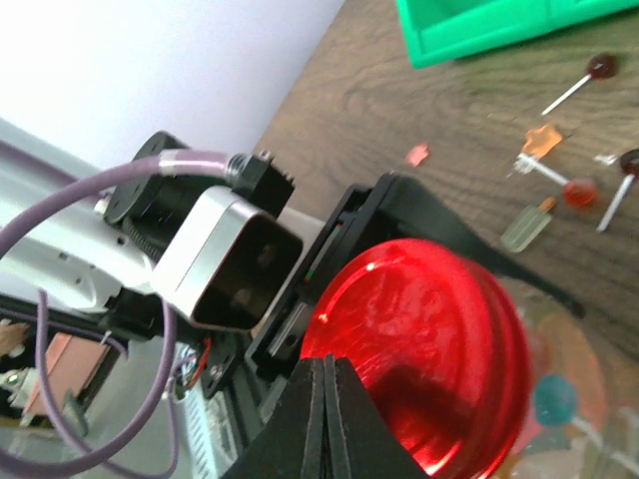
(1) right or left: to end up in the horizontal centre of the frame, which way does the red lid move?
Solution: left
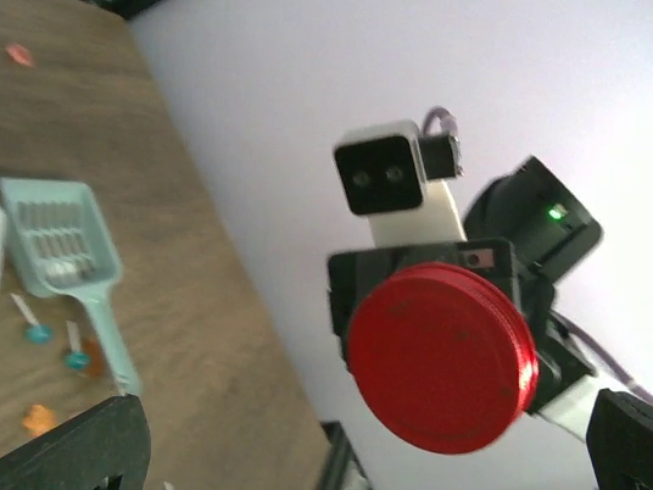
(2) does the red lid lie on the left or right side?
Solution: right
